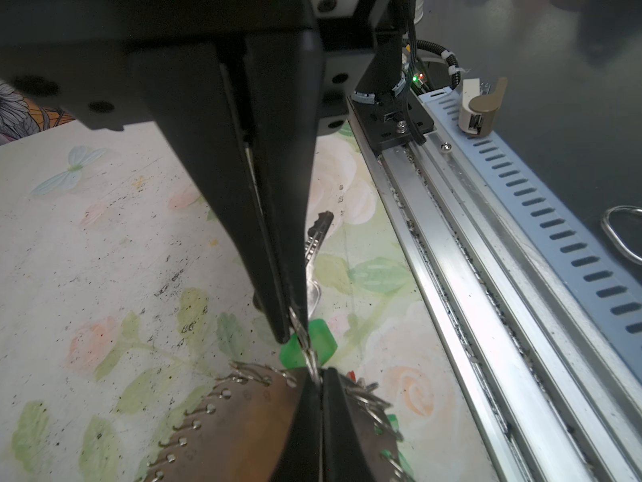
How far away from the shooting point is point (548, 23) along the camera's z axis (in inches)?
13.70

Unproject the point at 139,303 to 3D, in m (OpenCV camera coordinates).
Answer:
(-0.168, 0.054, 0.253)

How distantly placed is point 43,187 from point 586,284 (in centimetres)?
64.8

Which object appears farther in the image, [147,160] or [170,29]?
[147,160]

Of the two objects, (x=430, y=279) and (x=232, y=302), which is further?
(x=232, y=302)

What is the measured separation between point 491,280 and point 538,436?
8.7 cm

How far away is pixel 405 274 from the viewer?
0.21 m

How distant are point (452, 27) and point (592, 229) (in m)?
0.35

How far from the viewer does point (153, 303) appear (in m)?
0.25

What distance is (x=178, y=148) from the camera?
65mm

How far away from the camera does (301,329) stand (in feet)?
0.28

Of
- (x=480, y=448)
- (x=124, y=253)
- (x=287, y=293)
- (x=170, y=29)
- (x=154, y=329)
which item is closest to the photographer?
(x=170, y=29)

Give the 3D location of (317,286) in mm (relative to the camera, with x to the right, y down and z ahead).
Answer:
(-3, 34, 223)

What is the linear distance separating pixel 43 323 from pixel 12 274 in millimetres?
109

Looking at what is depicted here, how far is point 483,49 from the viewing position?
0.35 m

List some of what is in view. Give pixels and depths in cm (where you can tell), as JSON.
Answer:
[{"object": "keys", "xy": [322, 340]}, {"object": "aluminium rail", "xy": [468, 292], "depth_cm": 19.7}]

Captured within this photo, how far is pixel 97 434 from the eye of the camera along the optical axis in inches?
7.87

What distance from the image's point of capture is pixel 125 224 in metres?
0.32
